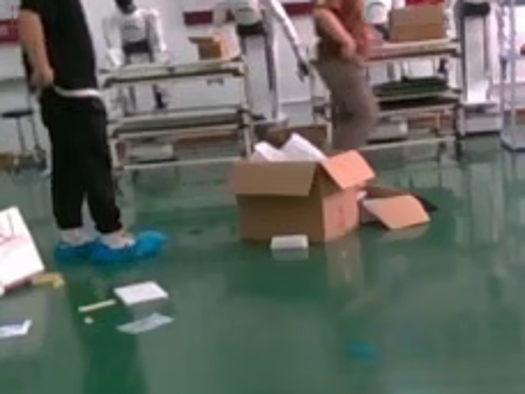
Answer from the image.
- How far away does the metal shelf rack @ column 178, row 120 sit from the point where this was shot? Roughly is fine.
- Its depth is about 6646 mm.
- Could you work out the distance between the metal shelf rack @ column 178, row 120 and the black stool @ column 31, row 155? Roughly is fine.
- roughly 1432 mm
